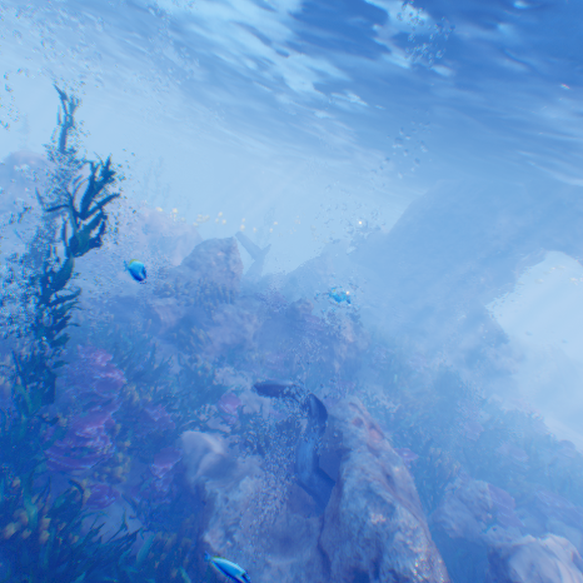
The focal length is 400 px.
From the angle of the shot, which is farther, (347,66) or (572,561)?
(347,66)

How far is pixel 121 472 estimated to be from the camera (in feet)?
30.7

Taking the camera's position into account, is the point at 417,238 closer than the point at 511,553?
No

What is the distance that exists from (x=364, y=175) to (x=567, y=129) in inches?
915

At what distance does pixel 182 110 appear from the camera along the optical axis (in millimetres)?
36379

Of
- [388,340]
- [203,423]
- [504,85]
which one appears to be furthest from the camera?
[388,340]

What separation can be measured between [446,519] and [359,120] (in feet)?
62.1

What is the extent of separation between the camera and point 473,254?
82.8 ft

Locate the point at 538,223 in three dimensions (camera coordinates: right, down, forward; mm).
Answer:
(14263, -3950, 22456)

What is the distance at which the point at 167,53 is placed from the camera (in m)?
21.7

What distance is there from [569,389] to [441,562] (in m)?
30.9

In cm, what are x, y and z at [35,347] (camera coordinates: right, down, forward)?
(-448, 97, 723)

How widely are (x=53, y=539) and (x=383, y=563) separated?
5.38 metres

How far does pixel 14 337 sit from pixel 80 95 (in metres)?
50.3

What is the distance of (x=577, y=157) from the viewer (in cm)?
1623

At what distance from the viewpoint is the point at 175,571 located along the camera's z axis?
7232mm

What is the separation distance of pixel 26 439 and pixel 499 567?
906 cm

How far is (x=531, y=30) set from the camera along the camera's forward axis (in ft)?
32.1

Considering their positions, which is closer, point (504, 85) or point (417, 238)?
point (504, 85)

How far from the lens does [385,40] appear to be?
12.7 meters

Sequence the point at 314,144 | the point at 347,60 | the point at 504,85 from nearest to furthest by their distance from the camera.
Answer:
the point at 504,85 → the point at 347,60 → the point at 314,144

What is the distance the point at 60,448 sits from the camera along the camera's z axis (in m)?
8.61

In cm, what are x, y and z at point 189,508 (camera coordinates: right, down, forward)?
(-234, 502, 952)
